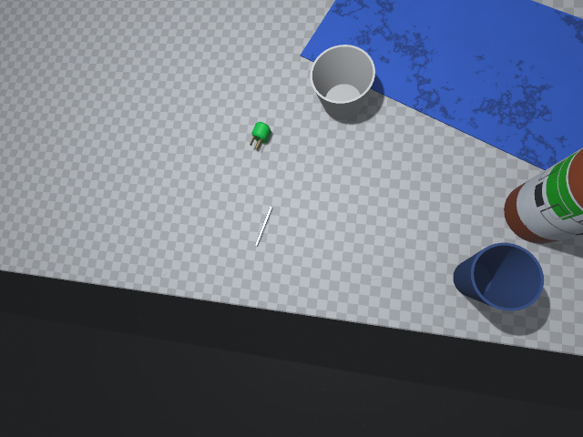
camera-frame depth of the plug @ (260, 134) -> 55.9 cm
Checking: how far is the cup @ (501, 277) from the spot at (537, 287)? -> 7.9 cm
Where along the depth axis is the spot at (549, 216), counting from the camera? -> 41.2 cm
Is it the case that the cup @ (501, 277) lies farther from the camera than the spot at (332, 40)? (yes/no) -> No
